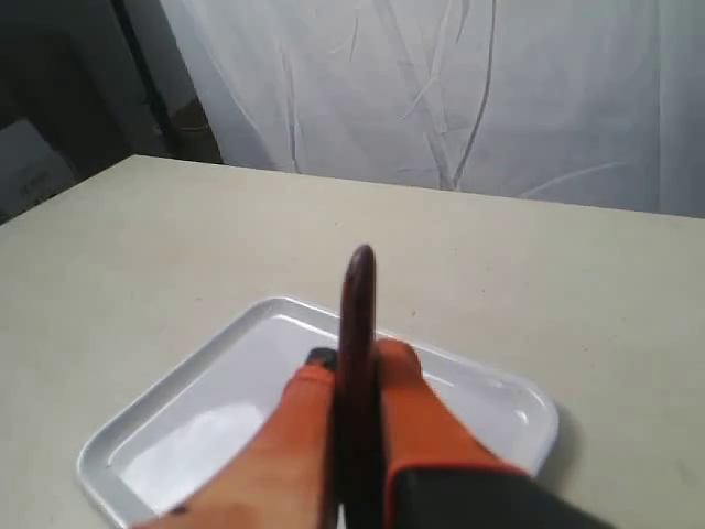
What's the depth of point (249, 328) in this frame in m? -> 0.446 meters
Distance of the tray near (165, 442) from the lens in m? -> 0.366 meters
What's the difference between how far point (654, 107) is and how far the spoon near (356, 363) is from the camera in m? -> 0.417 meters
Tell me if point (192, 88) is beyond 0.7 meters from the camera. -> Yep
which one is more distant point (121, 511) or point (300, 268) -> Point (300, 268)
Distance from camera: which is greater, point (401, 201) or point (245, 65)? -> Point (245, 65)
